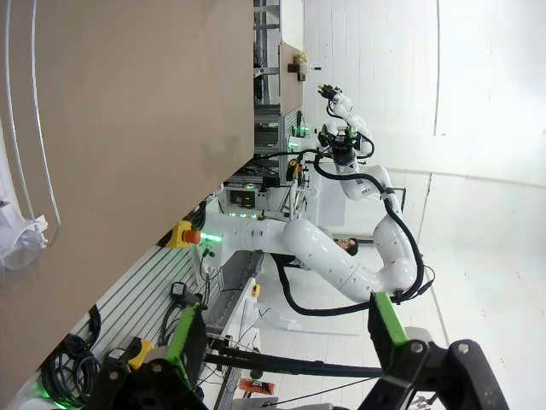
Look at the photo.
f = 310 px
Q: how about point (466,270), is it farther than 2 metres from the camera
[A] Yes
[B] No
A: A
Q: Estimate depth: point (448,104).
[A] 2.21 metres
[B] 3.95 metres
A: B
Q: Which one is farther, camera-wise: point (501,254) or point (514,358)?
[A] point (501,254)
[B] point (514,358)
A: A
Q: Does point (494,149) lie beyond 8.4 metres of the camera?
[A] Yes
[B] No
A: B
